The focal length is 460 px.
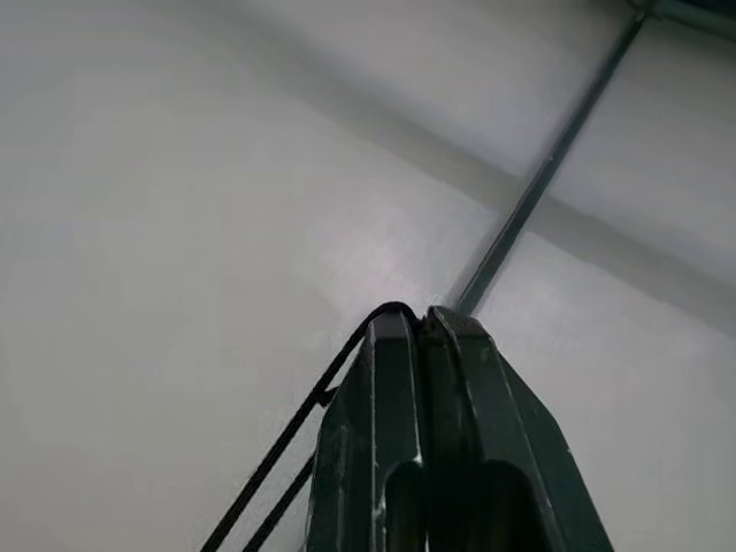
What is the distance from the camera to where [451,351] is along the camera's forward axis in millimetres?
74

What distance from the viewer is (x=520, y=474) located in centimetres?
5.8

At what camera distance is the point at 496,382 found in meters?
0.068

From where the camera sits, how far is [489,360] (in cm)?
7.2

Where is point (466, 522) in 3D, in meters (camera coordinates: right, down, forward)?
(0.014, 0.033, 0.060)

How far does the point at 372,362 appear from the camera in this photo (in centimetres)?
7.3

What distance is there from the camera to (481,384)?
0.067m

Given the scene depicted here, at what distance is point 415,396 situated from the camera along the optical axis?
68 mm

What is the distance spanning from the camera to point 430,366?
0.075 meters

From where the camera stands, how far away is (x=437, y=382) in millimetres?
71
